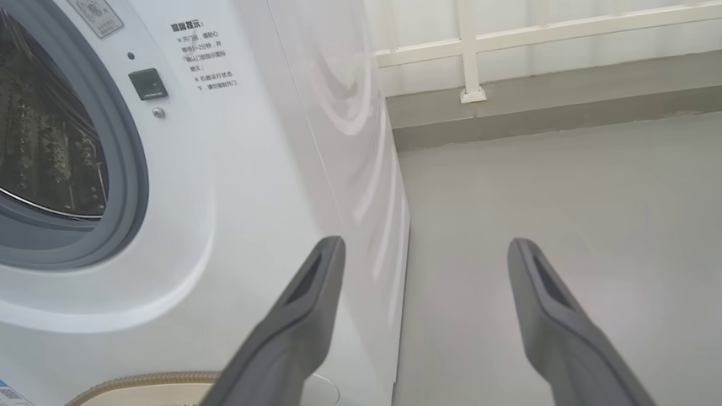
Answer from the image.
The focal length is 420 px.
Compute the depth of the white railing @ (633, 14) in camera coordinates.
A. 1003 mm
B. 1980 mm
A

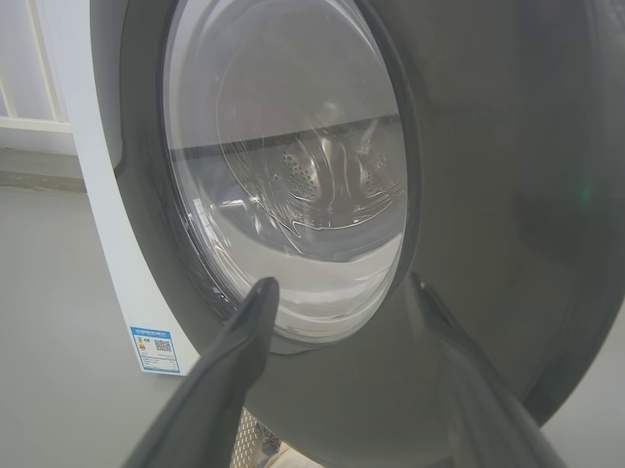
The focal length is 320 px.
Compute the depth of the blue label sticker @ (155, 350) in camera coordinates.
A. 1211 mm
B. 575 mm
B

